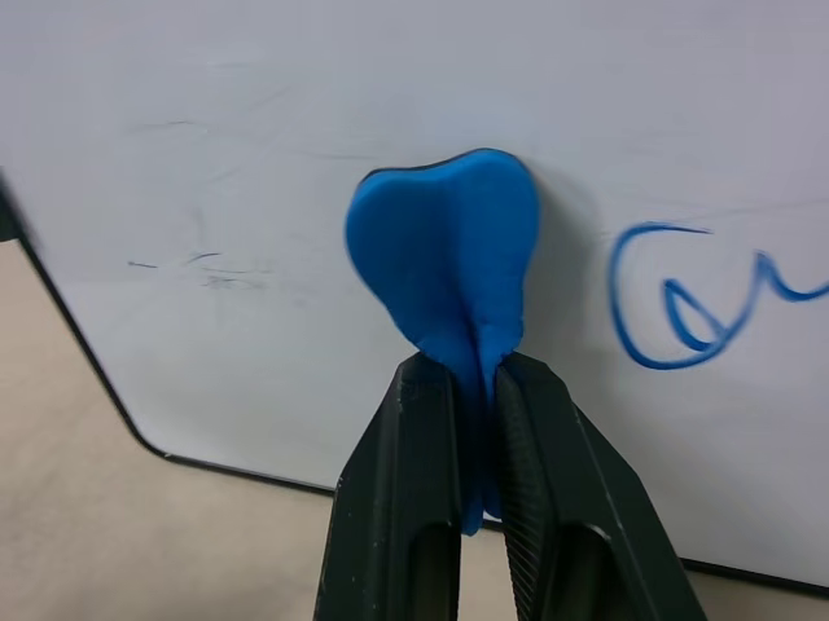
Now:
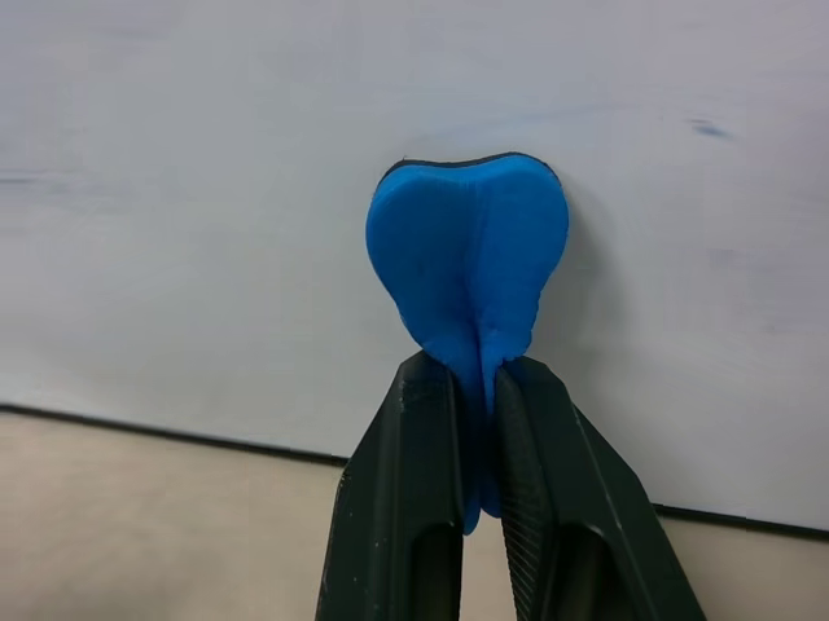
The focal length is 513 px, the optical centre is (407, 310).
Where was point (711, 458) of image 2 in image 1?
out of view
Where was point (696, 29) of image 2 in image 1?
out of view
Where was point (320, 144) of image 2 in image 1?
hidden
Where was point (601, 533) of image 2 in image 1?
on the gripper
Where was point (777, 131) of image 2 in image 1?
out of view
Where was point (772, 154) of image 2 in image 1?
out of view
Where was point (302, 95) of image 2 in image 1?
hidden
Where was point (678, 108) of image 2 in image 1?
out of view
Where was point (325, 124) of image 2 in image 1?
hidden
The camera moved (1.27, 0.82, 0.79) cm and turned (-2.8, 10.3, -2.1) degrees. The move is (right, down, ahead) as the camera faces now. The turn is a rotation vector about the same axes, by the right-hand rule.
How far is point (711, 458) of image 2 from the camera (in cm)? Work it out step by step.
Same point in image 1: out of view, so can't triangulate
Estimated depth ≈ 12.3 cm
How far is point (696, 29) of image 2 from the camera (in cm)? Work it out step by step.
Same point in image 1: out of view, so can't triangulate
Estimated depth ≈ 7.5 cm
